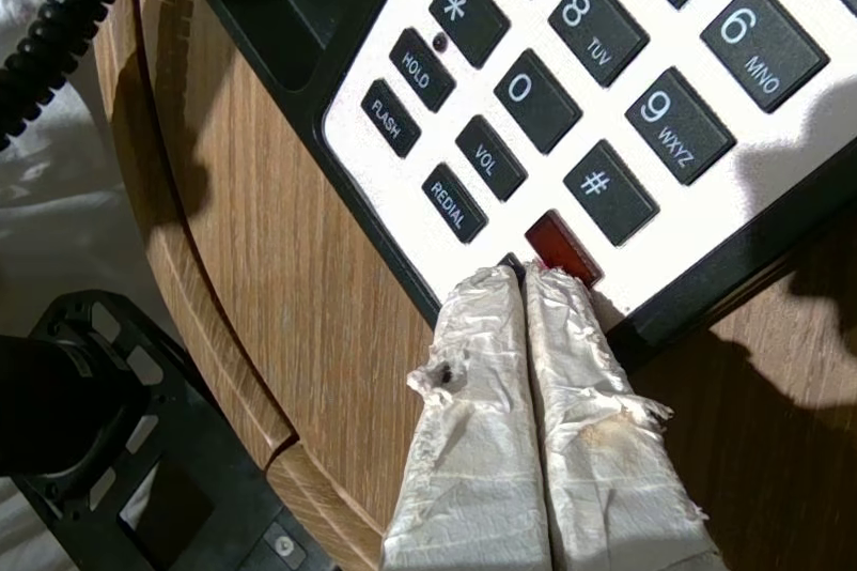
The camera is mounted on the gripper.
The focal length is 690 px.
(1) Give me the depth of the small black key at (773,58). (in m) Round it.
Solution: 0.11m.
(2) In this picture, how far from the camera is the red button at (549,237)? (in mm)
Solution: The depth is 136mm.
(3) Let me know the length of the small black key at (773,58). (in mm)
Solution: It measures roughly 17mm.
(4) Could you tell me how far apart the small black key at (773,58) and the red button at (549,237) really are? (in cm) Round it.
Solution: About 5cm apart.
